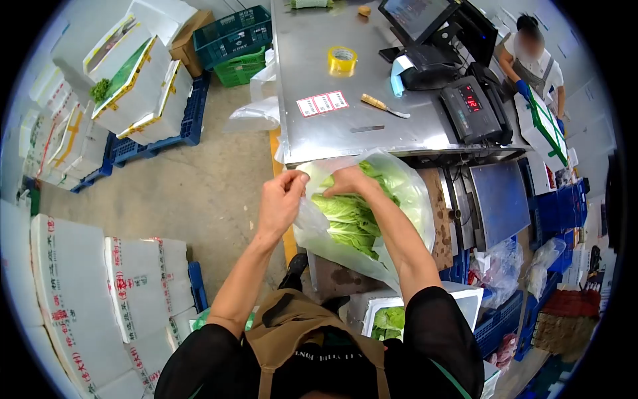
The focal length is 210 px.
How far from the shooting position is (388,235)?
1.240 ft

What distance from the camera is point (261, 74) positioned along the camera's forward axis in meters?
0.88

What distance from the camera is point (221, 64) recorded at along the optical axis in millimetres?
1209

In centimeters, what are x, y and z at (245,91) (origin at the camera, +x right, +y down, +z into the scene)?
(-56.2, -96.1, 152.9)

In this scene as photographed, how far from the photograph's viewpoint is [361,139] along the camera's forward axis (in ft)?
1.91

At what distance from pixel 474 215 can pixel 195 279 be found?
1794 mm

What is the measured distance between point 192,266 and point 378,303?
1210 millimetres

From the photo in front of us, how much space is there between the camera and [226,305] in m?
0.30

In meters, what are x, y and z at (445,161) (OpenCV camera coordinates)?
(0.728, -0.217, 0.916)

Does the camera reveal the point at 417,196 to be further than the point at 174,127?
No

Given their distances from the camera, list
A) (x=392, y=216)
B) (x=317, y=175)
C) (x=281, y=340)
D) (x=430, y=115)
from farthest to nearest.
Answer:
(x=430, y=115)
(x=317, y=175)
(x=392, y=216)
(x=281, y=340)

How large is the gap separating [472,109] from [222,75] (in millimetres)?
1717

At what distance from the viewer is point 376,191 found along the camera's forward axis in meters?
0.42

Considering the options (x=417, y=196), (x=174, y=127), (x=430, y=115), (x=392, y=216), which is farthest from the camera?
(x=174, y=127)

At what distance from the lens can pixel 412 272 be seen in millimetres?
326

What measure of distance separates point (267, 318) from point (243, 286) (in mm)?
208

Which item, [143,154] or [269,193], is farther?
[143,154]

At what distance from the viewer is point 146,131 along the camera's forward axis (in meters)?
1.21

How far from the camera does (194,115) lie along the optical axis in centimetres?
135.3

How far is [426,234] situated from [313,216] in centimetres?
38.2

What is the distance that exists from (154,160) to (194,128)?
525 millimetres

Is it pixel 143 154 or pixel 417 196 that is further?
pixel 143 154

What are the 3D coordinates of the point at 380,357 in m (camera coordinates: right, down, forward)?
(0.095, 0.211, 0.206)
